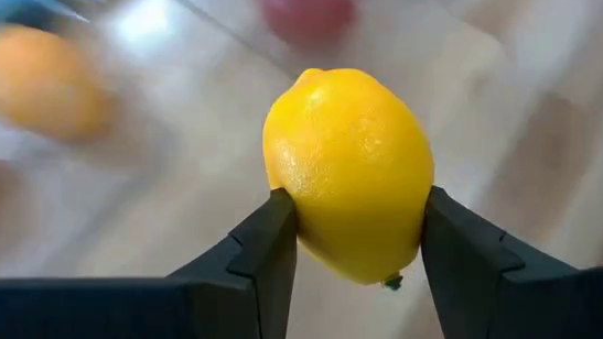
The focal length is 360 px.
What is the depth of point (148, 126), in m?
0.23
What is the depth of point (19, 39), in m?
0.20
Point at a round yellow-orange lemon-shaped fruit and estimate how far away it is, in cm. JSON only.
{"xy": [38, 84], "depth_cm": 19.2}
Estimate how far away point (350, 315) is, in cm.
18.5
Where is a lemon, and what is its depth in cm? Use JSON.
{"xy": [348, 159], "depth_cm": 9.4}
